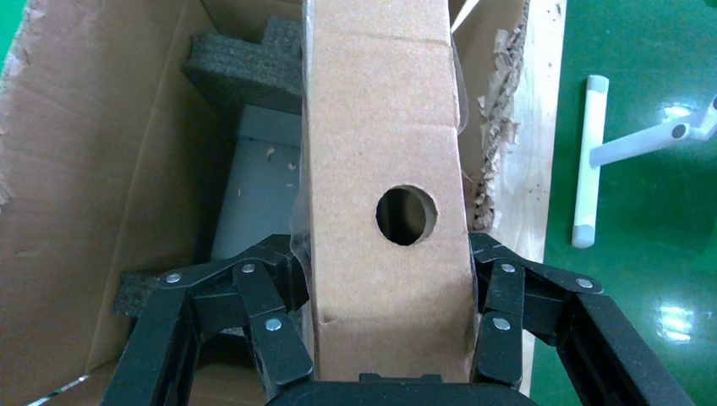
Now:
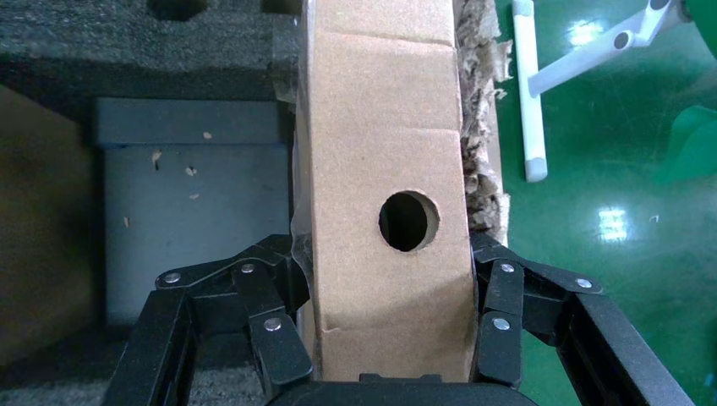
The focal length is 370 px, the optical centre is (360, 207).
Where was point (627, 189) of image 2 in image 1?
[680, 277]
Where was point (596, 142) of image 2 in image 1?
[652, 223]
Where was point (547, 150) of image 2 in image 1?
[598, 221]
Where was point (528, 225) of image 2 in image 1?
hidden
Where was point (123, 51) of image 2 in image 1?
[278, 79]
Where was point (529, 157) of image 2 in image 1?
[578, 223]
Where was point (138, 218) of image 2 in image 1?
[247, 192]
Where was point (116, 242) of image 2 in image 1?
[228, 205]
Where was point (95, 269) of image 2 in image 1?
[211, 221]
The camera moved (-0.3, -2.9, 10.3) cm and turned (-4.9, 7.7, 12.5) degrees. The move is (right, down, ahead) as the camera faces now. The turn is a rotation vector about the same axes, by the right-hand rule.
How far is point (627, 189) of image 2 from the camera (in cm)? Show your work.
Match in image 1: (680, 277)
Lens distortion: small
Without the rotation = (680, 277) rotated by (4.9, -7.7, -12.5) degrees = (604, 181)
Disparity in x = 604 - 627 = -23 px
Pixels from centre = 604 - 360 = 244 px
Depth = (focal length × move right - pixels from centre × move ahead) / disparity = (370 × (-0.3) - 244 × 10.3) / (-23) = (-111 - 2513.2) / (-23) = -2624.2 / (-23) = 114.1 cm
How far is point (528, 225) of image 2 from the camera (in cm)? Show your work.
Match in image 1: hidden, so can't triangulate
Depth by eye ≈ 107.5 cm
